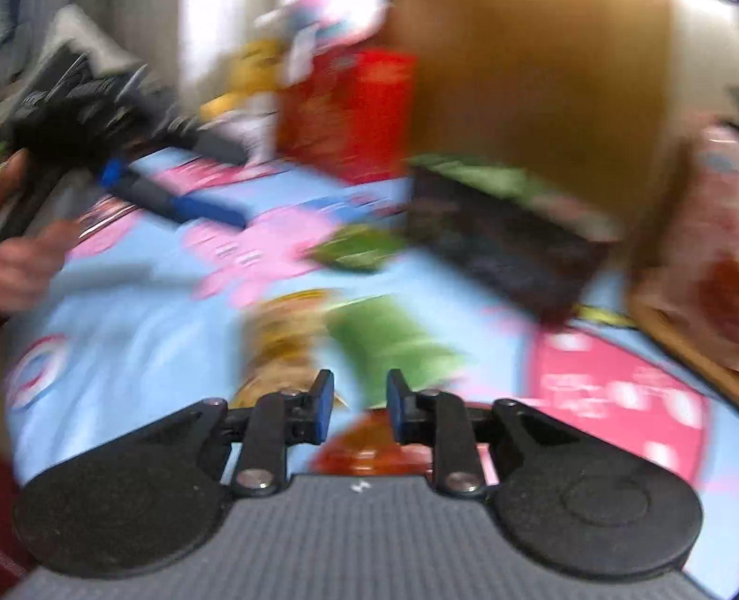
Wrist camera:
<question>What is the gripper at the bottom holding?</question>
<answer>Nothing; its jaws look empty.</answer>
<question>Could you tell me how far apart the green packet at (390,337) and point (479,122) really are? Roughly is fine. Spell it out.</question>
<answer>Fourteen inches.</answer>
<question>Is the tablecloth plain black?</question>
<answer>No, it's light blue with pink designs.</answer>
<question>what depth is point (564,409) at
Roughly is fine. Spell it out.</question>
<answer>Seven inches.</answer>
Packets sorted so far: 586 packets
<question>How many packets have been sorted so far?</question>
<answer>So far, 586 packets have been sorted.</answer>
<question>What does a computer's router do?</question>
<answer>Directs data between networks.</answer>
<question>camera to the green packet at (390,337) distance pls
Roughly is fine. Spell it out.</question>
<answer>Eight inches.</answer>
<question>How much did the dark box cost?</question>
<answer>Can't tell from the photo.</answer>
